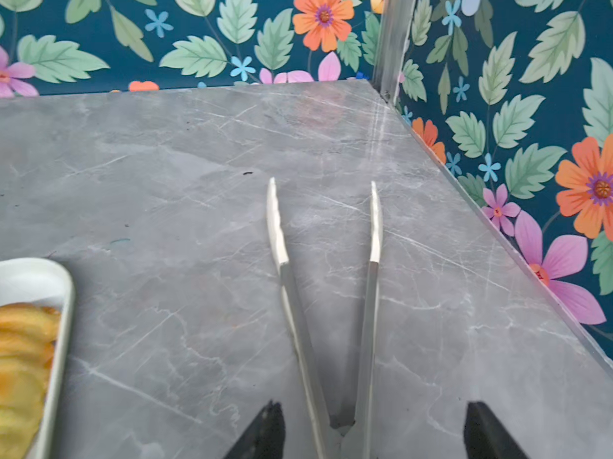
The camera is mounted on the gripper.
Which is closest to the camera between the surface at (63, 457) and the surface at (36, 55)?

The surface at (63, 457) sits closer.

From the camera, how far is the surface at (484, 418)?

Depth: 7.9 cm.

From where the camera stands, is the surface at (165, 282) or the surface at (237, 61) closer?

Should be the surface at (165, 282).

